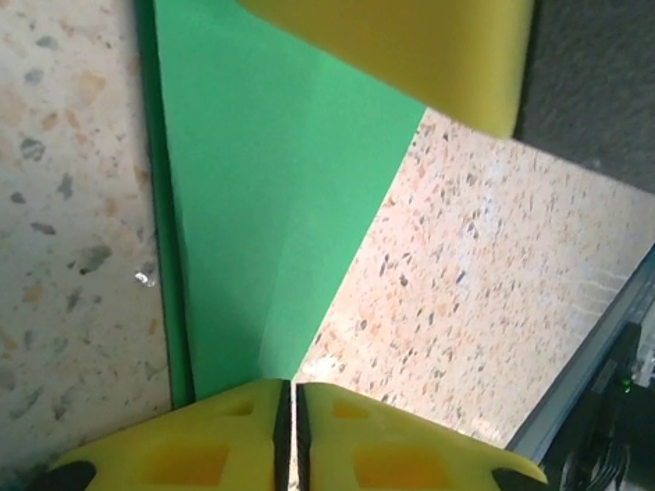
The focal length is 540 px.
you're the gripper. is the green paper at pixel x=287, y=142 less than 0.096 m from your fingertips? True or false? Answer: true
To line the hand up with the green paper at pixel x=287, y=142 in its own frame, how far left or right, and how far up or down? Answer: 0.001 m to the left, then 0.043 m up
